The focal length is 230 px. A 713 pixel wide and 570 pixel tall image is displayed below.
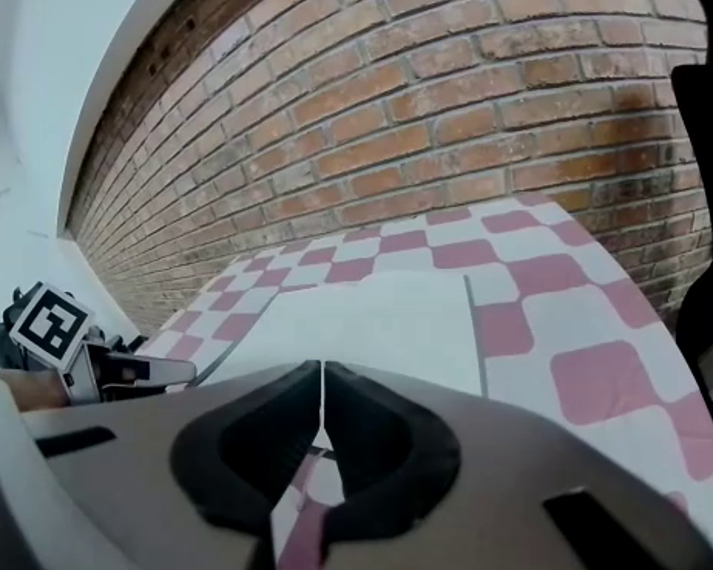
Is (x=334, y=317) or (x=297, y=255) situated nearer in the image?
(x=334, y=317)

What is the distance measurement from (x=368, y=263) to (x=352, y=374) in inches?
11.82

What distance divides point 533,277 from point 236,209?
0.65m

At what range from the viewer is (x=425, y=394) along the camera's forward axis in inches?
3.34

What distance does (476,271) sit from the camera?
29.0cm

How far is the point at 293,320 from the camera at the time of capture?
325 millimetres

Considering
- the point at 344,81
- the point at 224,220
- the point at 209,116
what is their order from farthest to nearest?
the point at 224,220
the point at 209,116
the point at 344,81

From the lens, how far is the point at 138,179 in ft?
1.90

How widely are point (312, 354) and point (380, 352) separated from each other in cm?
7.9

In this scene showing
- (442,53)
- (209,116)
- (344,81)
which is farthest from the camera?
(209,116)

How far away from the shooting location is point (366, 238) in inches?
18.33

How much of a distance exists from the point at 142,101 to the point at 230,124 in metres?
0.38

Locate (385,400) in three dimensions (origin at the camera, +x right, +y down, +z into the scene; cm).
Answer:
(1.0, 4.0, 7.9)

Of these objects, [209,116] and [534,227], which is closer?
[534,227]

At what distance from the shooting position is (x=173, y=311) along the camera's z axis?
1.14m

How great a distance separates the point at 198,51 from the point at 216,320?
61.6cm

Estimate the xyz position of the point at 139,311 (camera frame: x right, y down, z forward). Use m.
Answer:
(-1.729, 0.288, 1.434)

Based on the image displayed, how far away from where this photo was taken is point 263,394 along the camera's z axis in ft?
0.25

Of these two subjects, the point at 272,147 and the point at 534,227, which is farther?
the point at 272,147

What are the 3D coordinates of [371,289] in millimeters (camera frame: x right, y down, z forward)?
(21, 7, 328)

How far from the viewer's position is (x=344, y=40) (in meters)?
0.27

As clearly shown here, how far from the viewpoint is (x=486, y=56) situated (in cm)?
25.0

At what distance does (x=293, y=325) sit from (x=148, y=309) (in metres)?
1.72
